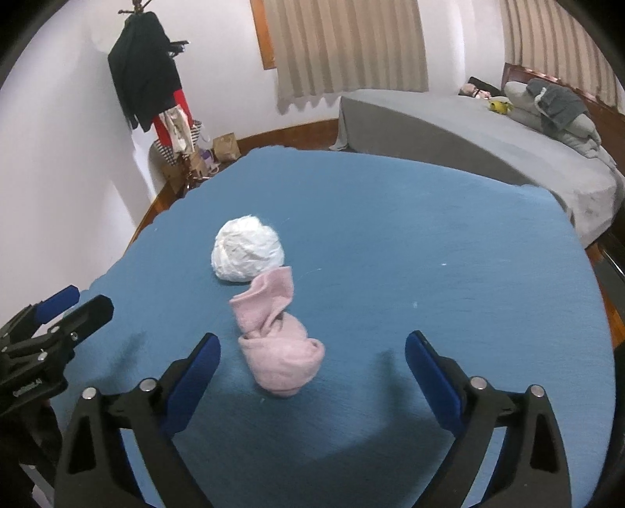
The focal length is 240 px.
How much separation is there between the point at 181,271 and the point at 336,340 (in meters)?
0.170

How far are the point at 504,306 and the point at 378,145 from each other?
4.606 ft

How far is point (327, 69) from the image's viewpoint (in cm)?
165.0

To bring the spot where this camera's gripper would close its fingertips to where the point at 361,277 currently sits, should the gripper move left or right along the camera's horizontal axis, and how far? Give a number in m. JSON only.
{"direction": "right", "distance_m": 0.035}

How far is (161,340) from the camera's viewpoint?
0.527ft

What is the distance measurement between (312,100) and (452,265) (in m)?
2.345

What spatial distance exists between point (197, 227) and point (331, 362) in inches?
9.15

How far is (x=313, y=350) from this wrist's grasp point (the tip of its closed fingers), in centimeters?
1.3

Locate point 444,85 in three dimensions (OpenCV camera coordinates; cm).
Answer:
(155.0, -213.3, 190.2)

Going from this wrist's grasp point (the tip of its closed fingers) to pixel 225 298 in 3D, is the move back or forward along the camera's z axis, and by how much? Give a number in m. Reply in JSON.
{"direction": "forward", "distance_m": 0.054}

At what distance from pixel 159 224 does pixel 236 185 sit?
5.27 inches

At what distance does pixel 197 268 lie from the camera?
21.6cm

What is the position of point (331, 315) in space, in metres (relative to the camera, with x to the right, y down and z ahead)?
(0.012, 0.033, 0.159)

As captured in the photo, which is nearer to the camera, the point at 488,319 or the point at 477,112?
the point at 488,319

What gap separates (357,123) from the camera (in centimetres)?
146.2

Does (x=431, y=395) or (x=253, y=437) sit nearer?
(x=431, y=395)

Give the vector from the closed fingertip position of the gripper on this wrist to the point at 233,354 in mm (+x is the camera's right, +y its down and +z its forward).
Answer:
(-54, 23, 18)

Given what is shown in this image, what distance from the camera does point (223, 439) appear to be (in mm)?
105

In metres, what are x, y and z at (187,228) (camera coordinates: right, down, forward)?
(-0.161, -0.048, 0.275)

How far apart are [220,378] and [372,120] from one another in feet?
5.014

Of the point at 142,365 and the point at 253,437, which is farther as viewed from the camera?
the point at 142,365

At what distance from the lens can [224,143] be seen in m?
1.904

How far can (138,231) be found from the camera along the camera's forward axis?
111.0 centimetres

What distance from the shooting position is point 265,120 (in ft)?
6.407

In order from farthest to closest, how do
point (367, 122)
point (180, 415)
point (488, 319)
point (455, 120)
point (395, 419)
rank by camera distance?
point (367, 122) → point (455, 120) → point (488, 319) → point (395, 419) → point (180, 415)

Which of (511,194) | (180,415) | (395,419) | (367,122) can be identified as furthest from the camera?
(367,122)

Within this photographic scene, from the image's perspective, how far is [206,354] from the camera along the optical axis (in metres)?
0.096
